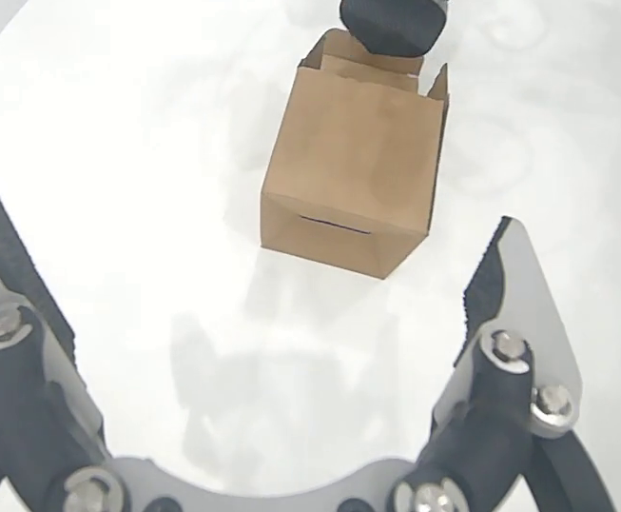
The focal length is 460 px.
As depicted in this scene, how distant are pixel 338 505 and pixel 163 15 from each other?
37.7 centimetres

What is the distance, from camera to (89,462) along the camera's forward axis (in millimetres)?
68

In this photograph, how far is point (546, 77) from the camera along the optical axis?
35.9 cm

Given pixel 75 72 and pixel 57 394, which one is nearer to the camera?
pixel 57 394

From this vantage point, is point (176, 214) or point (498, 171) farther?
point (498, 171)

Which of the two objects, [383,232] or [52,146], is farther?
[52,146]

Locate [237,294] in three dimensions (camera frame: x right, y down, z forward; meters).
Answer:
(-0.044, 0.023, 0.277)

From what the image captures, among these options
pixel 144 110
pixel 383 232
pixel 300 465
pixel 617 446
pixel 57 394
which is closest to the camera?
pixel 57 394

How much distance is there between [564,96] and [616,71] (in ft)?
0.200

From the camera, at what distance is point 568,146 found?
341 mm

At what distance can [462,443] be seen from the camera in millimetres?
75

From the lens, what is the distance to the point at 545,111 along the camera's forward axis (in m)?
0.348

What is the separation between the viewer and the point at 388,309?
0.936 ft

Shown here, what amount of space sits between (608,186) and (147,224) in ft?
1.054

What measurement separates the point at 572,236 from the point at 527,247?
0.239 metres

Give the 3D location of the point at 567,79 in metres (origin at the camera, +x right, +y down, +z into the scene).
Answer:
(0.205, -0.140, 0.361)

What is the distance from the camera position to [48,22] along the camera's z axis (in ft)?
1.070

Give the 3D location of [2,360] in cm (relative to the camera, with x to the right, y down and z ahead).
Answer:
(-5.4, 1.9, 7.6)

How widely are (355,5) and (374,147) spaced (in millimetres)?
90

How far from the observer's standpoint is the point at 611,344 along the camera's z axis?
11.68 inches

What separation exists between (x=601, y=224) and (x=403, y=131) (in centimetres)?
18.1

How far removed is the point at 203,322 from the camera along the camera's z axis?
0.270m

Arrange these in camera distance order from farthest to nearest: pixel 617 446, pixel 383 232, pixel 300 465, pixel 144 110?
pixel 144 110 > pixel 617 446 > pixel 300 465 > pixel 383 232
